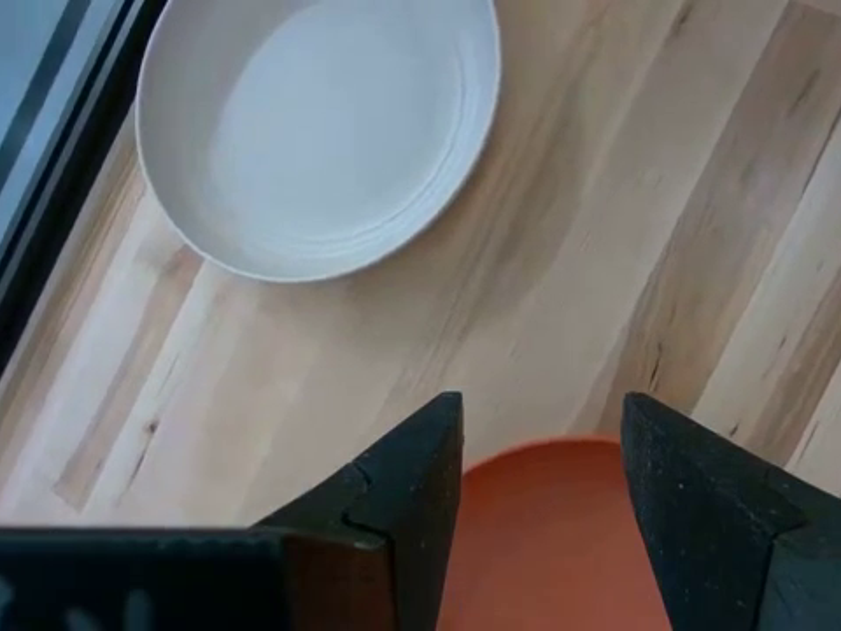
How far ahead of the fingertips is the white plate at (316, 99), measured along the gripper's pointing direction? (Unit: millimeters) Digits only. 236
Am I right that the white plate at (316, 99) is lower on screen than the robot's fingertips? no
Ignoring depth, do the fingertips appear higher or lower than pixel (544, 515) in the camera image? higher
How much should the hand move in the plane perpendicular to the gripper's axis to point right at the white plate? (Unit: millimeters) 111 left, 64 up
